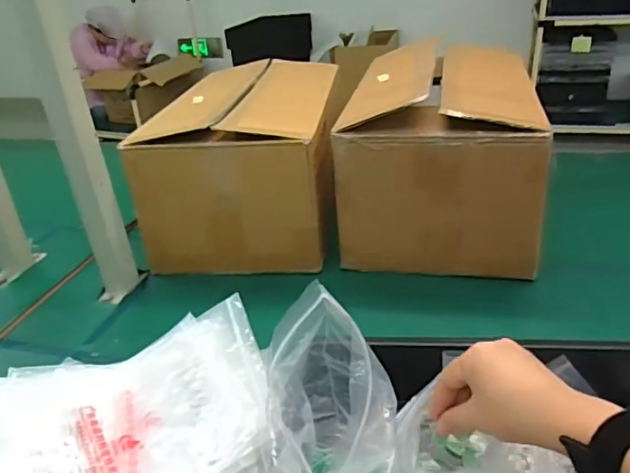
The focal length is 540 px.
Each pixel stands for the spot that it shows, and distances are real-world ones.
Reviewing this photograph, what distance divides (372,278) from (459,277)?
0.141 meters

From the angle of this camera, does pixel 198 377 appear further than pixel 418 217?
No

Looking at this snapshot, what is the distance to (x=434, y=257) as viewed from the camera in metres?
0.845

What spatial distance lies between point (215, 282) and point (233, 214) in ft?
0.524

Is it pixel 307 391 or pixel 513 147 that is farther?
pixel 513 147

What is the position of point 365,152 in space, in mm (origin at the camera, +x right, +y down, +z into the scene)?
(71, -119, 766)

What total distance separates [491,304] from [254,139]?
1.470ft

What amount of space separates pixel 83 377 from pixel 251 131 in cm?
39.8

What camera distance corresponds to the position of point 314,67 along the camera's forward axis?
1.206m

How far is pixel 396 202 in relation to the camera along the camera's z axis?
78.6 centimetres

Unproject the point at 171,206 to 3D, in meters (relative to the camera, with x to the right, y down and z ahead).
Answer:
(-0.219, -0.046, 0.823)

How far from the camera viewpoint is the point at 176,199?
2.679 feet

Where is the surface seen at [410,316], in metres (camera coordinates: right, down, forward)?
(0.159, 0.133, 0.897)

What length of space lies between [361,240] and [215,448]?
1.366 ft

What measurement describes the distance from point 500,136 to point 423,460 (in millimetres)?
425

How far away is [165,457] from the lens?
0.519 meters

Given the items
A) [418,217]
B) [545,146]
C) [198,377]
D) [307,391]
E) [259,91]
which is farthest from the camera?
[259,91]

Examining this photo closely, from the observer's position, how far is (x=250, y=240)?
824 millimetres

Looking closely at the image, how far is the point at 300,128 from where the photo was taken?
0.812 m

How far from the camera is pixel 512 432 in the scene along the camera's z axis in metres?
0.387

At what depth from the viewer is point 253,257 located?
0.834 m

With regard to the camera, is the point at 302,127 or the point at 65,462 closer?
the point at 65,462

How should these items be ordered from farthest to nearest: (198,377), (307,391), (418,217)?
(418,217) → (198,377) → (307,391)
